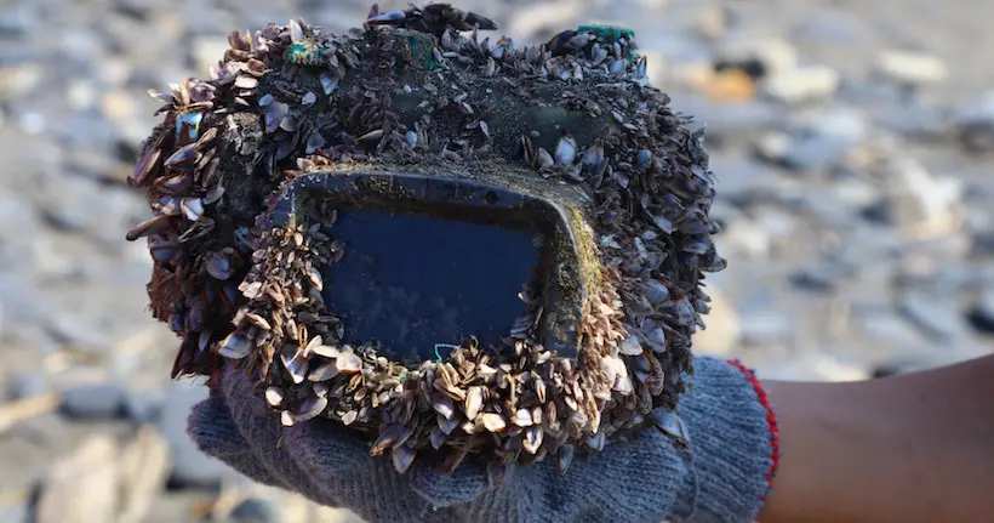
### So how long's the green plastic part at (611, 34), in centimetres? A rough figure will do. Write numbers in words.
Two centimetres

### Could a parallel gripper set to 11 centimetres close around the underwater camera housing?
No

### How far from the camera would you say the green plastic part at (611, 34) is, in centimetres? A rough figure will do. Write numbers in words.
Forty-eight centimetres

